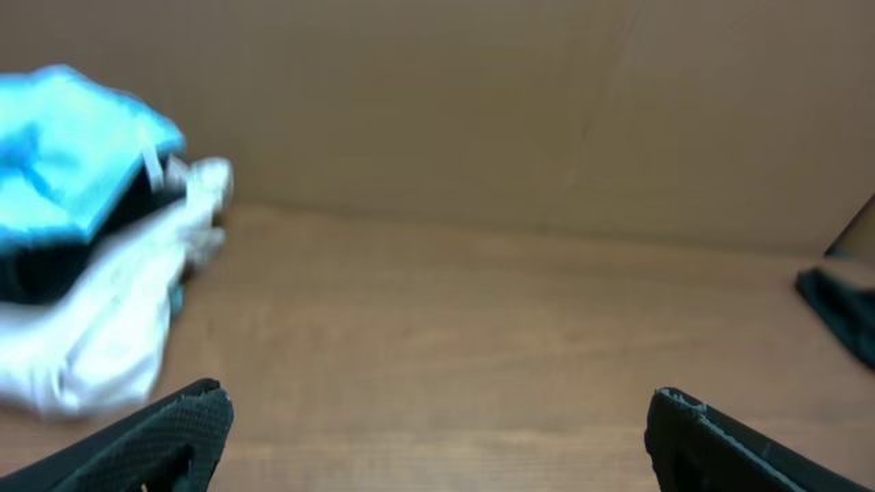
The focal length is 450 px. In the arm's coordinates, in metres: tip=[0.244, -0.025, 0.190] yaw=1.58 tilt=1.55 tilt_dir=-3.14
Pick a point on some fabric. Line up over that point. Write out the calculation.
Fabric: at (84, 343)
Going straight down, the gripper lands: below the image
Offset right in the image ≈ -0.210 m
Offset up in the image ≈ 0.165 m
Image right, in the arm's axes = (cos(yaw), sin(yaw)) = (cos(1.58), sin(1.58)) = (-0.009, 1.000)
Image up, in the arm's axes = (-sin(yaw), cos(yaw)) = (-1.000, -0.009)
Move = offset right × image right + offset up × image up = -0.210 × (-0.009, 1.000) + 0.165 × (-1.000, -0.009) = (-0.163, -0.211) m
New position = tip + move = (0.244, -0.025) + (-0.163, -0.211) = (0.081, -0.236) m
Distance to move = √((-0.163)² + (-0.211)²) = 0.267 m
Lined up before the move (within 0.02 m)? 0.267 ≥ 0.02, so no
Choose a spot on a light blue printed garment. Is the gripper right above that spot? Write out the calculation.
Light blue printed garment: at (79, 130)
Going straight down, the gripper lands: below the image
Offset right in the image ≈ -0.251 m
Offset up in the image ≈ 0.247 m
Image right, in the arm's axes = (cos(yaw), sin(yaw)) = (cos(1.58), sin(1.58)) = (-0.009, 1.000)
Image up, in the arm's axes = (-sin(yaw), cos(yaw)) = (-1.000, -0.009)
Move = offset right × image right + offset up × image up = -0.251 × (-0.009, 1.000) + 0.247 × (-1.000, -0.009) = (-0.245, -0.253) m
New position = tip + move = (0.244, -0.025) + (-0.245, -0.253) = (-0.001, -0.278) m
Distance to move = √((-0.245)² + (-0.253)²) = 0.352 m
Lined up (within 0.02 m)? 0.352 ≥ 0.02, so no
